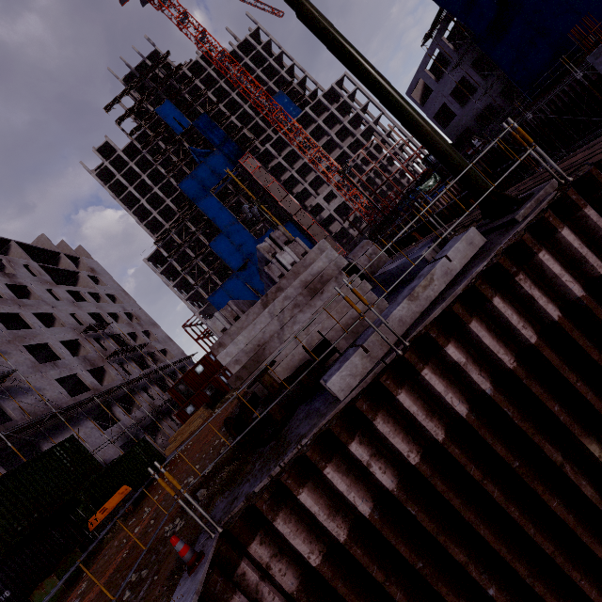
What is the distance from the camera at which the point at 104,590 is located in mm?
2904

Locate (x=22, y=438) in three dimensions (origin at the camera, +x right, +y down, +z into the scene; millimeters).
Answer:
(-18459, 9120, 19922)

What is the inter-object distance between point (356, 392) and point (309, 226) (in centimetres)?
6249

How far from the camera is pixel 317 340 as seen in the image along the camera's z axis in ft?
25.0

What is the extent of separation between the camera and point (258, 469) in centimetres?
531

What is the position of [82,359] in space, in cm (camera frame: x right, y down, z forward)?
(-2216, 596, 3050)

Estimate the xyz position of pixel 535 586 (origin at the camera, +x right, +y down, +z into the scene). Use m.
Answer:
(3.37, 4.09, 4.32)

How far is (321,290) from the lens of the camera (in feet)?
24.4

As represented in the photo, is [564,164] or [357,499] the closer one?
[357,499]

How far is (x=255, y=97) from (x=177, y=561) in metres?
65.9

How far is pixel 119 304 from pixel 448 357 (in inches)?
2074

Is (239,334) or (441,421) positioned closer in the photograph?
(441,421)

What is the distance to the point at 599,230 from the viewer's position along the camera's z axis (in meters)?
4.57

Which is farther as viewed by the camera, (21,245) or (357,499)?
(21,245)

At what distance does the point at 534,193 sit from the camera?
17.4ft

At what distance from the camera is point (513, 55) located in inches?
993

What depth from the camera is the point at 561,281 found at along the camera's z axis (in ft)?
14.8

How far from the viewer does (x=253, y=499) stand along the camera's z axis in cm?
454

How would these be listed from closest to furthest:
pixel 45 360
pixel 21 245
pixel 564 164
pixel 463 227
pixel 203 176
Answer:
pixel 564 164 → pixel 463 227 → pixel 45 360 → pixel 21 245 → pixel 203 176

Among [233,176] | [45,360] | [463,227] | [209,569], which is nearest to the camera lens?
[209,569]

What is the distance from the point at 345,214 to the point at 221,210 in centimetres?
2771

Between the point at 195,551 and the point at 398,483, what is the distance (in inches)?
119

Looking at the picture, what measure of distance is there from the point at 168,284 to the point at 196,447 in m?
53.7
